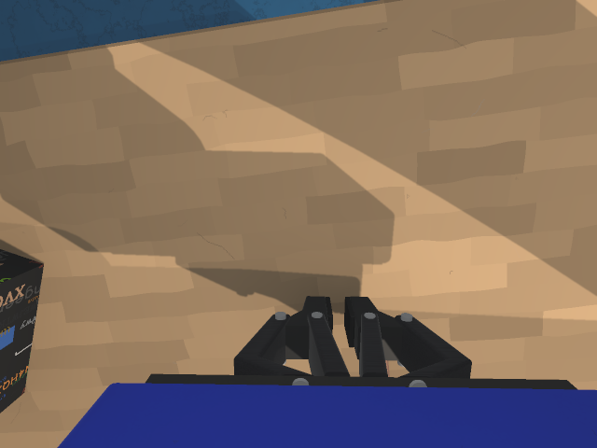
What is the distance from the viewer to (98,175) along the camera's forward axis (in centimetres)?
15.8

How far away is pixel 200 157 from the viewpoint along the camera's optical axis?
15.3 centimetres

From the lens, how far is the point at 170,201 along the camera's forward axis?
159 millimetres

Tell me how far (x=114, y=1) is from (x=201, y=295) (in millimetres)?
1046

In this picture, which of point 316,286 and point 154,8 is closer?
point 316,286

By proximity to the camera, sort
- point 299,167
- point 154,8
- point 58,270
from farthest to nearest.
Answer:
point 154,8 → point 58,270 → point 299,167

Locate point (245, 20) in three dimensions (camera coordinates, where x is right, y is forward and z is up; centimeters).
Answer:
(-13.9, 86.9, 53.9)

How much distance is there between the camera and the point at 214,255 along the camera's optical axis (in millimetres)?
164

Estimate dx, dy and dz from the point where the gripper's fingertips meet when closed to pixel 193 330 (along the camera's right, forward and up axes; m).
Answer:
(-0.075, 0.014, -0.015)

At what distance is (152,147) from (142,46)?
0.04 meters

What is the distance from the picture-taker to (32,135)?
0.15m

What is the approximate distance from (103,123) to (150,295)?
87 millimetres

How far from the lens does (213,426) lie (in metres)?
0.08

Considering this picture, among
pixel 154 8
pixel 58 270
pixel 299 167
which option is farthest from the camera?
pixel 154 8

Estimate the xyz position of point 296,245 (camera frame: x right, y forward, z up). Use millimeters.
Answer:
(-1, 160, -11)

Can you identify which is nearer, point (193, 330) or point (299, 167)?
point (299, 167)

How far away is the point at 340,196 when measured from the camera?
0.503 feet

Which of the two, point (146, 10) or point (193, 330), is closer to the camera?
point (193, 330)

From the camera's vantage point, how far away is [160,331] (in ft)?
0.58

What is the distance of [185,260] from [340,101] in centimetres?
10.7

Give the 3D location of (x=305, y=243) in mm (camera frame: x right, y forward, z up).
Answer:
(3, 160, -9)

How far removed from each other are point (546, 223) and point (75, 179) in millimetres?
223

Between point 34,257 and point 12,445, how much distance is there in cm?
13.0

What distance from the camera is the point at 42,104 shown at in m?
0.15

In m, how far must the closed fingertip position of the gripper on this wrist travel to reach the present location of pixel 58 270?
0.15
